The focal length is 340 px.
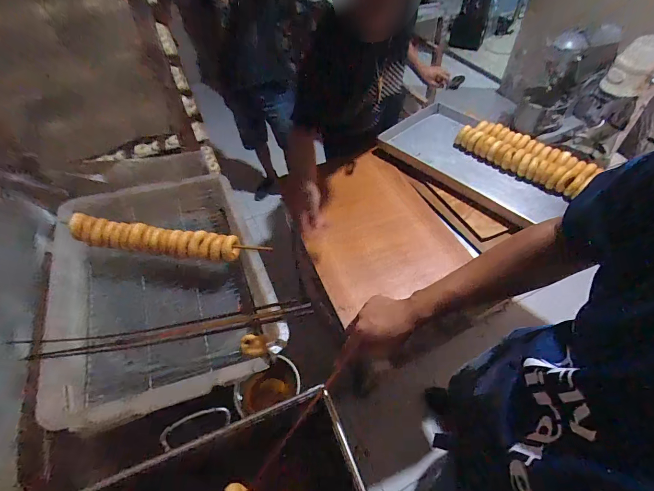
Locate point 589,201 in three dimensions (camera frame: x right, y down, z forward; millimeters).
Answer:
(352, -59, 459)

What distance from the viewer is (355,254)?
100.3 centimetres

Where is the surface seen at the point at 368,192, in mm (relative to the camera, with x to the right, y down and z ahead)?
(140, -177, 1147)

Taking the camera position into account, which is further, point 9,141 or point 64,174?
point 64,174

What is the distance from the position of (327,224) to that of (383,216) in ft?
0.582

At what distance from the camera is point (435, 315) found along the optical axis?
0.547 m

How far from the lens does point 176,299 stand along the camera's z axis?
0.934 meters

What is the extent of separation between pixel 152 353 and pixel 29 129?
0.706 m

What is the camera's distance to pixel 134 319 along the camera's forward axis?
0.906 meters

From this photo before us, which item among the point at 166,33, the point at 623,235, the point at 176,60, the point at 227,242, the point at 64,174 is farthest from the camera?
the point at 176,60

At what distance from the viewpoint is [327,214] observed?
109.2 cm

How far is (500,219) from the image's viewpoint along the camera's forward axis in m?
1.042

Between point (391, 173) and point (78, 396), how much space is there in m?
1.014

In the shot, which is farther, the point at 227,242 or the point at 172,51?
the point at 172,51

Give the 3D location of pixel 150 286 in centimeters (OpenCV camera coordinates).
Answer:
(-48.6, 11.3, 94.1)

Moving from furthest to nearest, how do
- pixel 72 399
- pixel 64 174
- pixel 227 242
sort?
pixel 64 174 → pixel 227 242 → pixel 72 399

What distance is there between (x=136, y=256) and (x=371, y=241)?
66.6cm

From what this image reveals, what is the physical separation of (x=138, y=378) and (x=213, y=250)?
0.341 meters

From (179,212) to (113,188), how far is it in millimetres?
218

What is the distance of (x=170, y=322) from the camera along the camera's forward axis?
3.001 feet

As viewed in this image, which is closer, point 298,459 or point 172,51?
point 298,459

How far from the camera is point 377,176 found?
1.179m

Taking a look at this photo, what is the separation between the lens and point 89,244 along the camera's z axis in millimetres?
926
